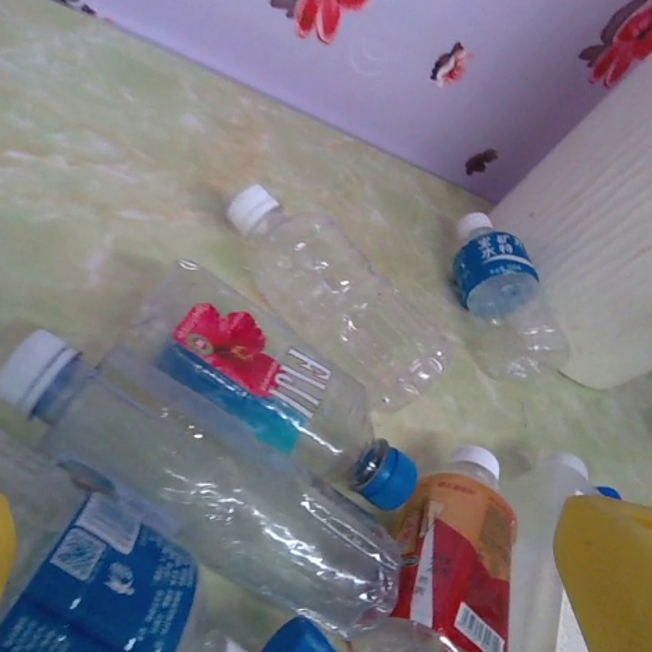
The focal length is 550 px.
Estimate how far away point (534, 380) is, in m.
0.482
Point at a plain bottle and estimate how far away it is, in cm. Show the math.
Pixel: (314, 277)
Opposite edges: (238, 197), (423, 391)
Apparent span = √((423 − 238)² + (391 − 197)²) = 268 px
True span ≈ 16.1 cm
Depth = focal length × true span / apparent span = 550 × 16.1 / 268 = 33.0 cm
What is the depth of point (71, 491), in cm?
17.8
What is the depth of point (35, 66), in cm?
36.5
